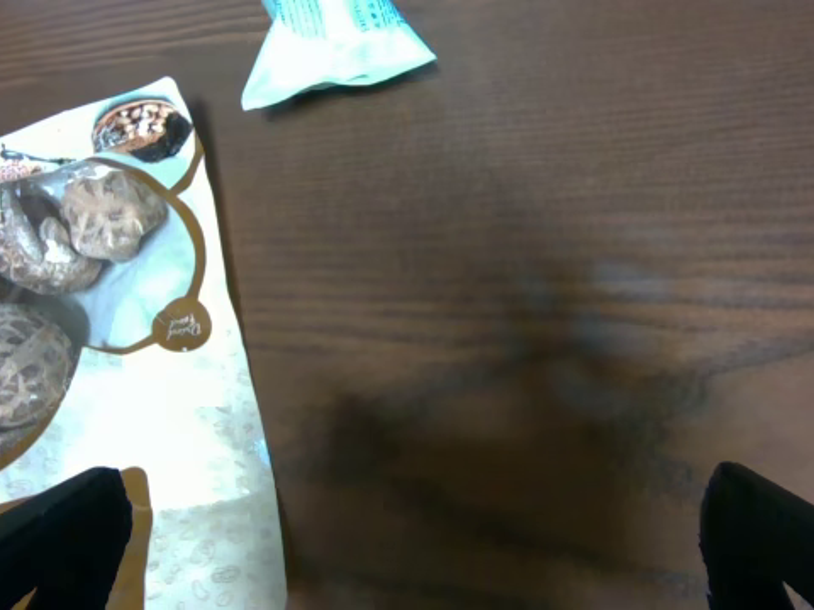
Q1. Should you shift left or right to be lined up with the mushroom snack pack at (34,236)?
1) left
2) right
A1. 1) left

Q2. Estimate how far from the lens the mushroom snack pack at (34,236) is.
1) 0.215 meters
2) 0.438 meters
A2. 1) 0.215 meters

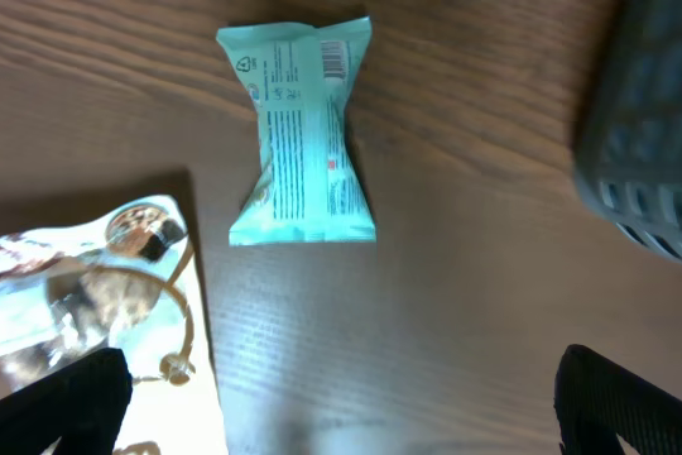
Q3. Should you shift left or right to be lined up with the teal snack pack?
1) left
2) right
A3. 1) left

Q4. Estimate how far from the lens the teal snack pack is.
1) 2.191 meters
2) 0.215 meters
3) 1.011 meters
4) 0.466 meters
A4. 2) 0.215 meters

